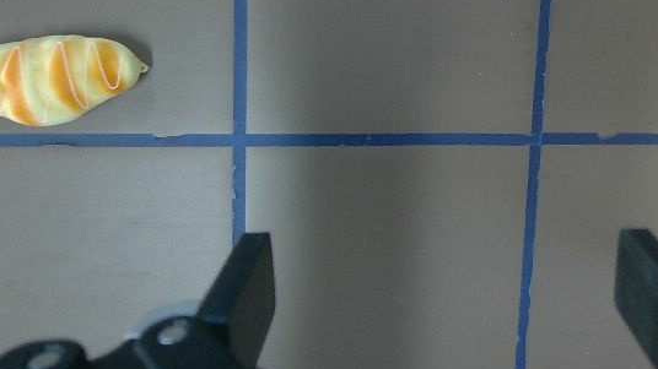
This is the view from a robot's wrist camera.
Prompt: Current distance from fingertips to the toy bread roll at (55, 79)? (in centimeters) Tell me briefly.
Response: 33.3cm away.

